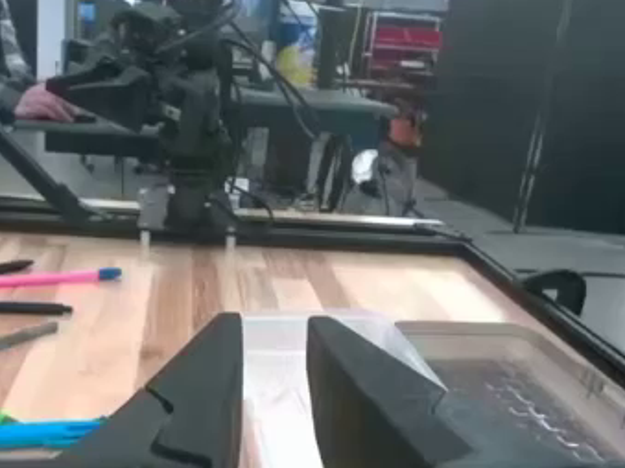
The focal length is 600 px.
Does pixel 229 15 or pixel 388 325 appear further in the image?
pixel 229 15

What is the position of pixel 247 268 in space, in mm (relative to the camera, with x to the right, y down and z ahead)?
(-77, 40, 694)

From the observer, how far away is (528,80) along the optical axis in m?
4.120

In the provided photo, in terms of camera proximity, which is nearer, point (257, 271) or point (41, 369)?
point (41, 369)

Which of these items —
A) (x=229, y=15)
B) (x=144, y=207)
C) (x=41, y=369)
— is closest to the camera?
(x=41, y=369)

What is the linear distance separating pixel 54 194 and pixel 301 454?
0.490m

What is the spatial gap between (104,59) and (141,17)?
0.182ft

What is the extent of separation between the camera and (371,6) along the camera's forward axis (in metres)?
4.422

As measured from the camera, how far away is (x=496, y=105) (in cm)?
434.1

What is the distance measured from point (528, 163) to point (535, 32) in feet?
2.713

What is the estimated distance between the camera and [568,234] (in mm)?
4218

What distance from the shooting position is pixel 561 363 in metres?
0.524

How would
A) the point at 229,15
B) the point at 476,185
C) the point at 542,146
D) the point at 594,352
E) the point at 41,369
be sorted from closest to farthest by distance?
1. the point at 41,369
2. the point at 594,352
3. the point at 229,15
4. the point at 542,146
5. the point at 476,185

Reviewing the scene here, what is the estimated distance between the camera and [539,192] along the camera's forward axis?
4183 mm

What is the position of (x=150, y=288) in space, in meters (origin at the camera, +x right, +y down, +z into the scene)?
(-0.168, 0.056, 0.603)

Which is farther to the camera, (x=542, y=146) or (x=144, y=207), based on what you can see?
(x=542, y=146)

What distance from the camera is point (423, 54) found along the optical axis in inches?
184.78

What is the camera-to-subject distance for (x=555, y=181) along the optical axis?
4.158 meters

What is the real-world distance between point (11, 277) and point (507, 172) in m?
4.099

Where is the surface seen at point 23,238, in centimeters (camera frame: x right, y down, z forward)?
(-35.3, 0.6, 68.7)

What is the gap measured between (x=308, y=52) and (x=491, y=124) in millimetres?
3011

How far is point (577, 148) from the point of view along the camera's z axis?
4087mm

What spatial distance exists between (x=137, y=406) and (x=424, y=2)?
194.28 inches
